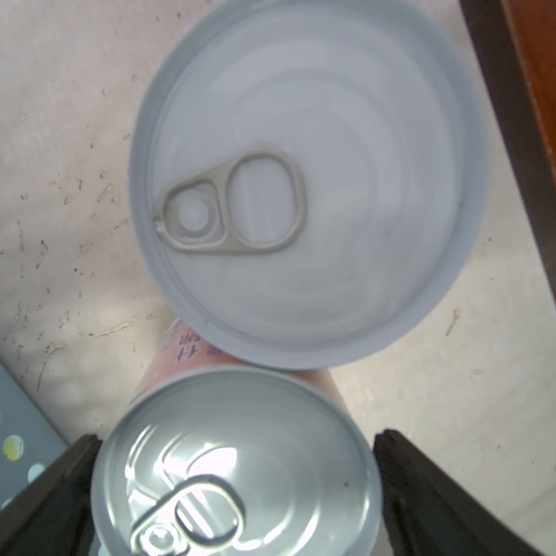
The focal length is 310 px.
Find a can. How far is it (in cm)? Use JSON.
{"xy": [237, 466], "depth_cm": 8.1}
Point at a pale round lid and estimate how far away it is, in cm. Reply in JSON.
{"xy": [332, 84], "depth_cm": 6.3}
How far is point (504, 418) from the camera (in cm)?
14.4
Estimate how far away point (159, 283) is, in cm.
7.2
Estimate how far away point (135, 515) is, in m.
0.086
